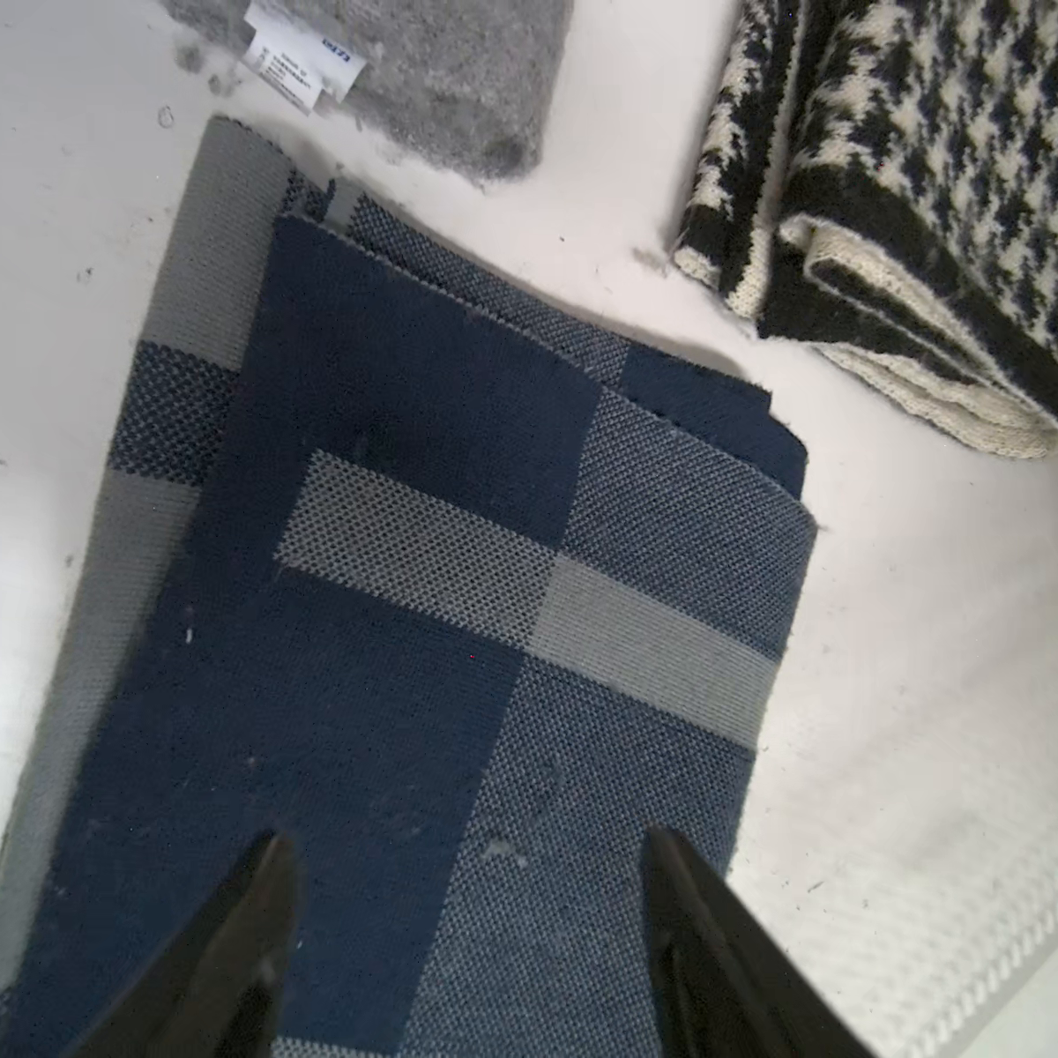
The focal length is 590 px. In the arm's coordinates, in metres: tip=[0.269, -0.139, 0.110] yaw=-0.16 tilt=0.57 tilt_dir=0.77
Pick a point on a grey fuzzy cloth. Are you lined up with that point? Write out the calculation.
Grey fuzzy cloth: at (455, 82)
Spot straight below the gripper: (375, 700)
Gap right in the picture ≈ 0.018 m
Gap up in the picture ≈ 0.155 m
Picture right, in the arm's axes = (cos(yaw), sin(yaw)) = (cos(-0.16), sin(-0.16)) = (0.987, -0.159)
Picture up, in the arm's axes = (-sin(yaw), cos(yaw)) = (0.159, 0.987)
Move = gap right × picture right + gap up × picture up = 0.018 × (0.987, -0.159) + 0.155 × (0.159, 0.987) = (0.042, 0.150) m
Goal = tip + move = (0.269, -0.139) + (0.042, 0.150) = (0.311, 0.011) m
Length of the move = √(0.042² + 0.150²) = 0.156 m
Lined up (within 0.02 m)? 0.156 ≥ 0.02, so no
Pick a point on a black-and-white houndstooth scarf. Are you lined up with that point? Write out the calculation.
Black-and-white houndstooth scarf: at (913, 211)
Spot straight below the gripper: (375, 700)
Gap right in the picture ≈ 0.171 m
Gap up in the picture ≈ 0.142 m
Picture right, in the arm's axes = (cos(yaw), sin(yaw)) = (cos(-0.16), sin(-0.16)) = (0.987, -0.159)
Picture up, in the arm's axes = (-sin(yaw), cos(yaw)) = (0.159, 0.987)
Move = gap right × picture right + gap up × picture up = 0.171 × (0.987, -0.159) + 0.142 × (0.159, 0.987) = (0.191, 0.113) m
Goal = tip + move = (0.269, -0.139) + (0.191, 0.113) = (0.460, -0.026) m
Length of the move = √(0.191² + 0.113²) = 0.222 m
Lined up (within 0.02 m)? 0.222 ≥ 0.02, so no
